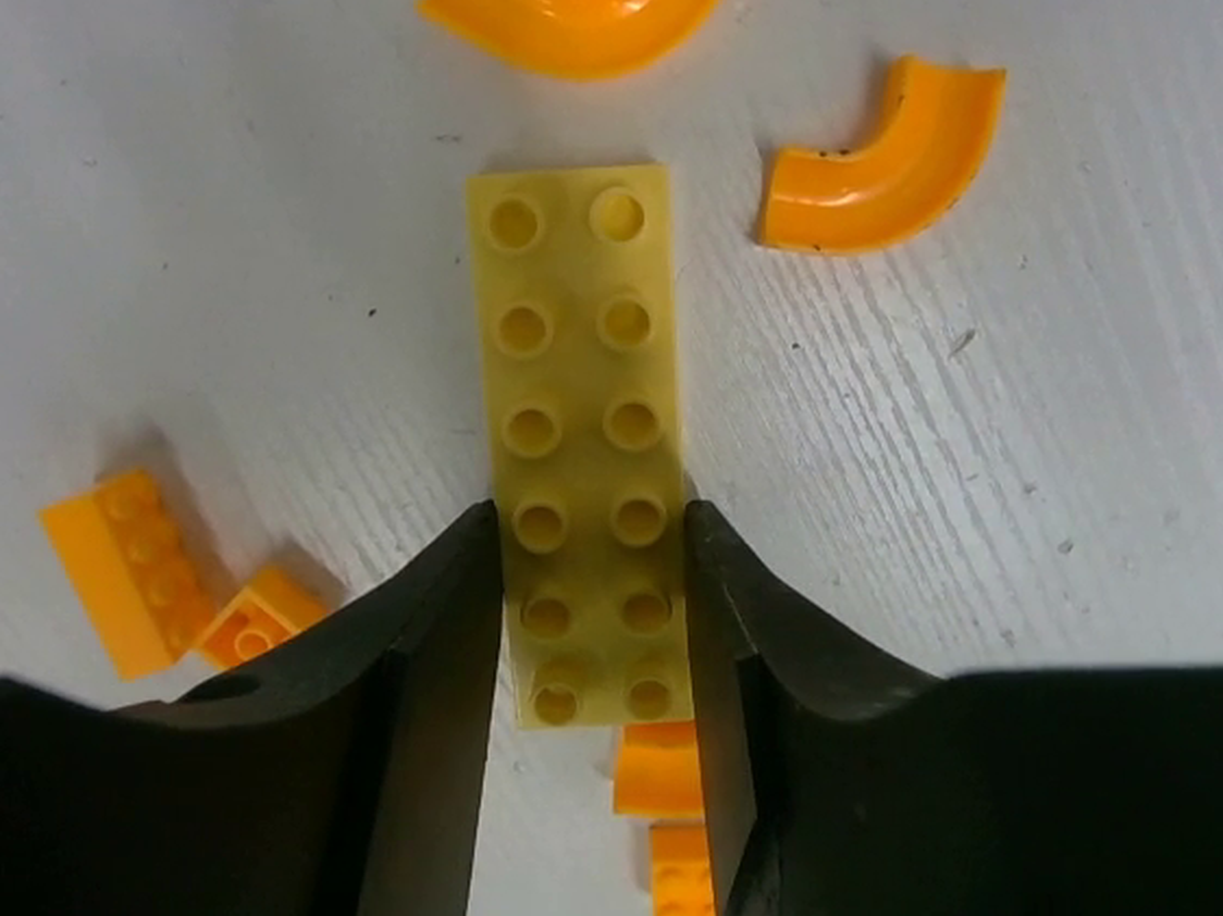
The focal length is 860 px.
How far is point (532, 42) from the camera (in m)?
0.13
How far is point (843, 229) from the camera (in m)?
0.14
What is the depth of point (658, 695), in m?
0.15
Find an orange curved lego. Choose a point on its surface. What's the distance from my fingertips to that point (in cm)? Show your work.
Where the fingertips would meet: at (596, 522), depth ≈ 14.9 cm
Orange curved lego: at (836, 203), depth ≈ 13.6 cm
Forward = object depth − fingertip depth = 13.6 − 14.9 = -1.3 cm
Right of the fingertips ≈ 3.8 cm
Down from the fingertips ≈ -5.2 cm
Distance = √(forward² + right² + down²) = √((-1.3)² + 3.8² + (-5.2)²) = 6.6 cm
